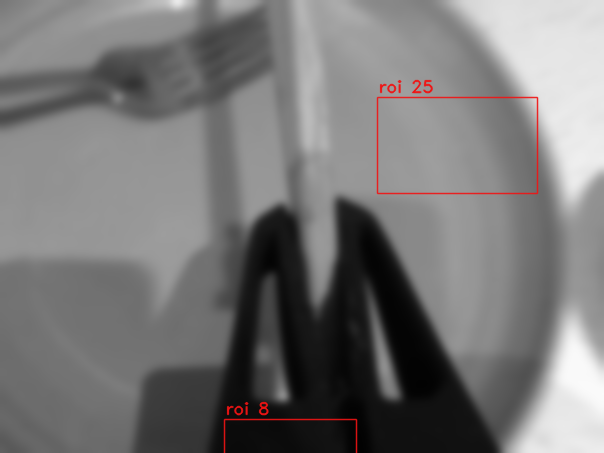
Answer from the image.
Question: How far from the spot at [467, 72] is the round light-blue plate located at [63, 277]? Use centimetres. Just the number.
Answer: 15.1

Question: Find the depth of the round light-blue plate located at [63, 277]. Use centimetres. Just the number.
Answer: 16.7

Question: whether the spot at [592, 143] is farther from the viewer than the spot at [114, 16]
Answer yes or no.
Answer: Yes

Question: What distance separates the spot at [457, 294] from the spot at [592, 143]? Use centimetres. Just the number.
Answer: 10.1

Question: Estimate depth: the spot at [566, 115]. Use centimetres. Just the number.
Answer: 24.0

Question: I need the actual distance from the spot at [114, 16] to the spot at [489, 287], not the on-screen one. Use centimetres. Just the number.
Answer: 15.6

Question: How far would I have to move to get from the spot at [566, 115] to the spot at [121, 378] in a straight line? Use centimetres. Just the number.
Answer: 19.8

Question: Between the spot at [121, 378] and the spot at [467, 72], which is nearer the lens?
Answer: spot at [121, 378]

